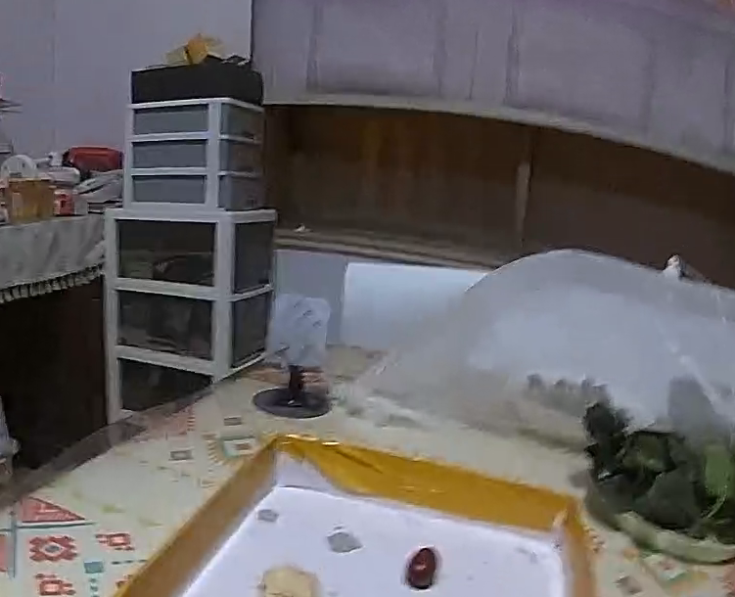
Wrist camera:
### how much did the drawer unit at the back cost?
Can't tell from a photo.

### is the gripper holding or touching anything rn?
No, nothing visible in its grasp.

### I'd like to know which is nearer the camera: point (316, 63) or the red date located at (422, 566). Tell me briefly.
The red date located at (422, 566), it seems.

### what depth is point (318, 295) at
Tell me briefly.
Estimated at 1.77m.

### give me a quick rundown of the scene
A table with a patterned cloth has a yellow-edged tray with a white base, holding a few small items. Leafy greens sit to the right near a translucent dome-like cover, and a small stand with a round dark base is behind the tray. In the background there's a stack of drawers with white frames, a cluttered surface on the left and a wooden shelf unit.

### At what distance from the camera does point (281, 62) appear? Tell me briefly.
1.68m, roughly.

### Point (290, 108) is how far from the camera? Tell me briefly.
About 1.82m from the camera.

